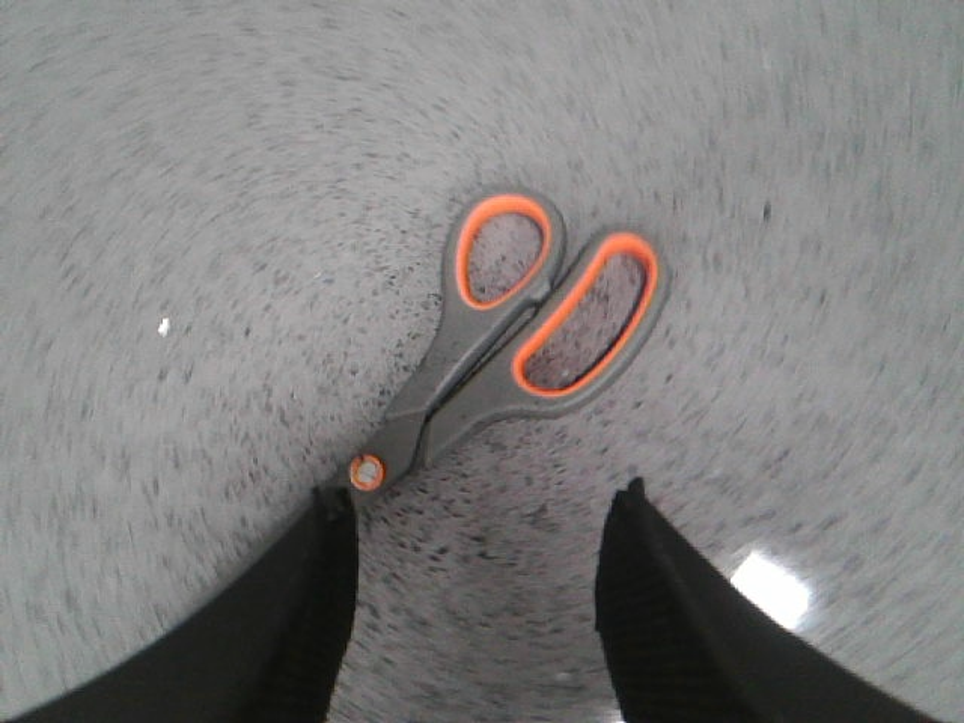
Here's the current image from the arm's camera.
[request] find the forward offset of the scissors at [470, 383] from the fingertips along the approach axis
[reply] 12 cm
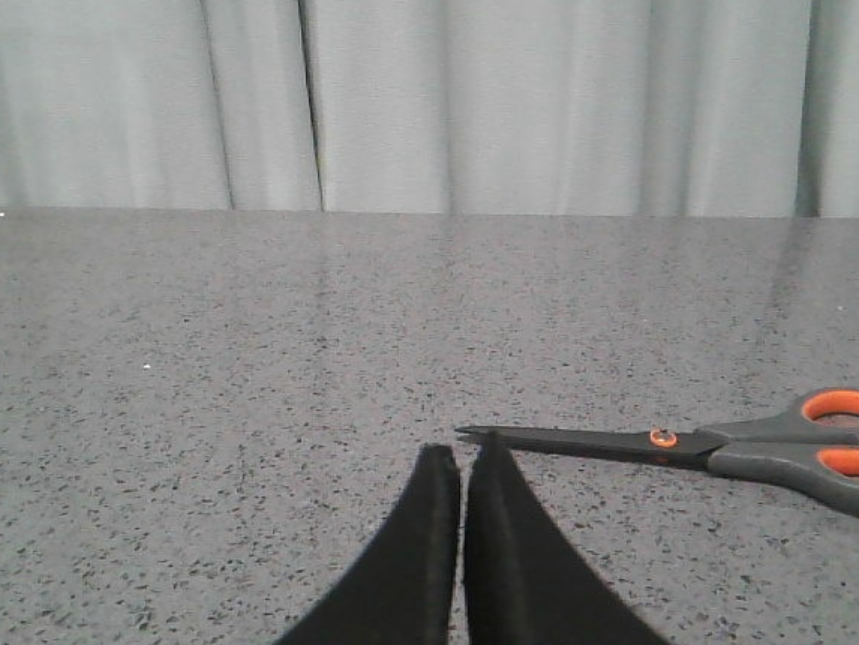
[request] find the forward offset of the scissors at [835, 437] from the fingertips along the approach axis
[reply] 16 cm
